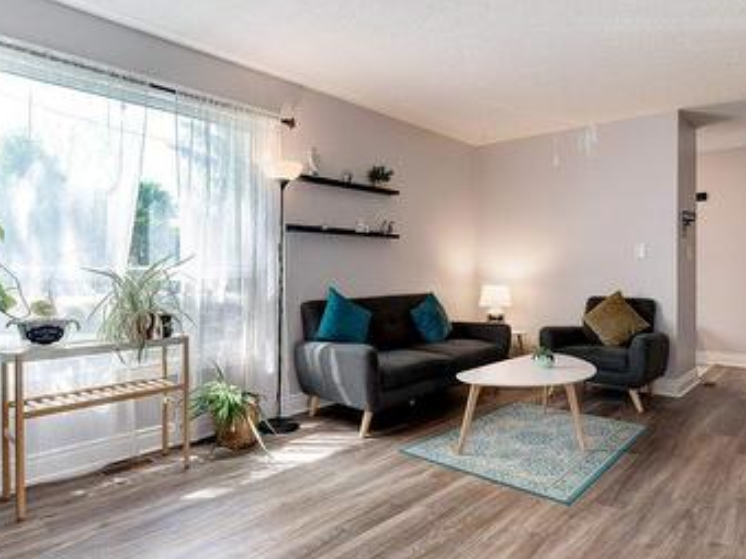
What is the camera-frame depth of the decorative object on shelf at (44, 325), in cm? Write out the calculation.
Edges: (21, 339), (56, 307)
Actual size parallel to the image plane ≈ 22.8 cm
Apparent size = √((56 - 21)² + (339 - 307)²) = 47 px
Focal length ≈ 490 px
Distance from the camera = focal length × actual size / apparent size = 490 × 22.8 / 47 = 237.7 cm
